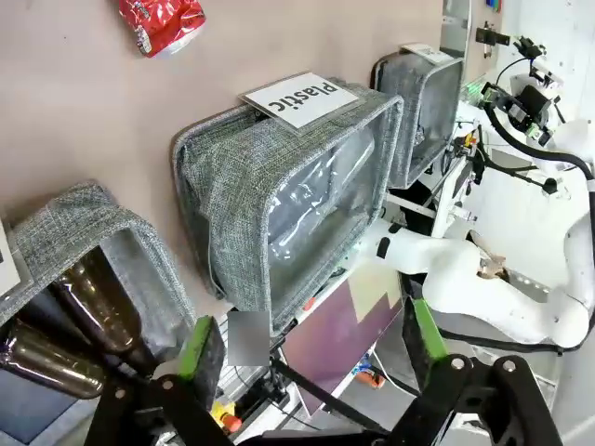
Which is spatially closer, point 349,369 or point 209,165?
point 209,165

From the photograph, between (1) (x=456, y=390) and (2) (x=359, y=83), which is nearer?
(1) (x=456, y=390)

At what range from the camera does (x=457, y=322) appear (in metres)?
3.324

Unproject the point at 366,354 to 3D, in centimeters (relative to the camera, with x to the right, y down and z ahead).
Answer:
(28.0, 51.3, 128.7)

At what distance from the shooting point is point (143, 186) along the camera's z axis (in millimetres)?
276

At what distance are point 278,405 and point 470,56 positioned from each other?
5.965 feet

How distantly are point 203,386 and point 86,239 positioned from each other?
4.96 inches

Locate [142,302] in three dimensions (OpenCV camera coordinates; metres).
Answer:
(-0.152, 0.073, 0.302)

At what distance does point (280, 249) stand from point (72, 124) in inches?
12.65

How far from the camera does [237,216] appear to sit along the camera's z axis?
0.849ft

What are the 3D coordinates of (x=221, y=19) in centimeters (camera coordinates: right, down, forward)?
(-7.0, -19.2, 26.2)

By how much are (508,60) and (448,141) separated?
8.638ft

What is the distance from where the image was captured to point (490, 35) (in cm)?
139.9

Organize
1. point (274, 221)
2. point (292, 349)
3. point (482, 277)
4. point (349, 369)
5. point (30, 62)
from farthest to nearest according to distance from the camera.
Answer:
point (349, 369) → point (292, 349) → point (482, 277) → point (274, 221) → point (30, 62)

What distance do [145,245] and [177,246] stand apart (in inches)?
4.39

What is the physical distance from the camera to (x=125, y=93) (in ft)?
0.745

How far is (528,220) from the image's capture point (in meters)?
3.108

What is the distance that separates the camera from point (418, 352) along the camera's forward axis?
0.117 metres

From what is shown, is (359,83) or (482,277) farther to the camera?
(482,277)

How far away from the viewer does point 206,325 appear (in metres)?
0.131

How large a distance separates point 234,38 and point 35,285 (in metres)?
0.269

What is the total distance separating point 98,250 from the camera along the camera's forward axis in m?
0.209

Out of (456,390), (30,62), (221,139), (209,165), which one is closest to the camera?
(456,390)
